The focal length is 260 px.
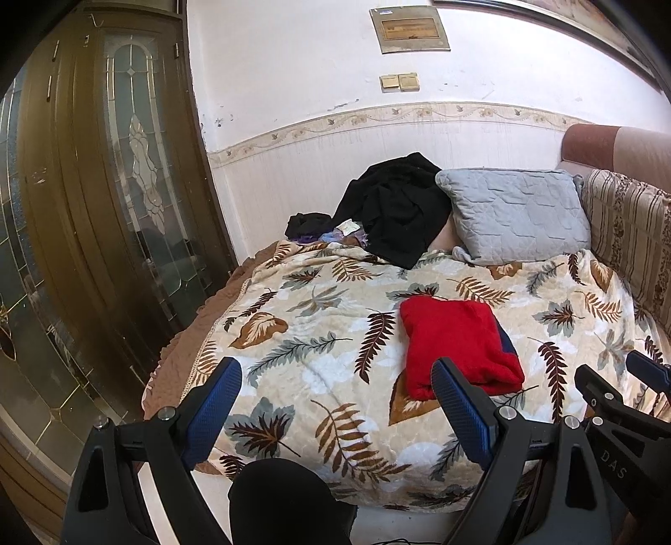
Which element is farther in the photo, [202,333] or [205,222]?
[205,222]

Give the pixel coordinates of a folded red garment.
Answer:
(455, 342)

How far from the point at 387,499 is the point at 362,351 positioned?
1.013 feet

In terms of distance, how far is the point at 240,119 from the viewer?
3.538ft

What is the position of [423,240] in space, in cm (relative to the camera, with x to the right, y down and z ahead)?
(30.4, -16.6, 83.5)

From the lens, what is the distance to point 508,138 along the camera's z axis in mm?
822

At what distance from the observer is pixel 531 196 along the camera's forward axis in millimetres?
653

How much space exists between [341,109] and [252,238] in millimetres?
869

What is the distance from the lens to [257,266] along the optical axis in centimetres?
89.4

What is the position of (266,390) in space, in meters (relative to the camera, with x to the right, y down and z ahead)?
(-0.125, 0.183, 0.433)

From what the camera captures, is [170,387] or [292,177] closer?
[170,387]

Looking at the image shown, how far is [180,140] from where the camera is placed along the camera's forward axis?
37.37 inches

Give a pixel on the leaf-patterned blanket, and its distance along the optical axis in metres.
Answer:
(319,336), 0.555 metres

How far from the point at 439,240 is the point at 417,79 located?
0.76 m

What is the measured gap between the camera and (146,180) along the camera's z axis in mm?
805

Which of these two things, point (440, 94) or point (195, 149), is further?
point (195, 149)

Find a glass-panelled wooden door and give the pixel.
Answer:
(105, 188)

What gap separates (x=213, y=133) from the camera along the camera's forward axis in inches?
44.22

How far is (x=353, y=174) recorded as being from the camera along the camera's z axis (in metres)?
1.11

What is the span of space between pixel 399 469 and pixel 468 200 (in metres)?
0.76
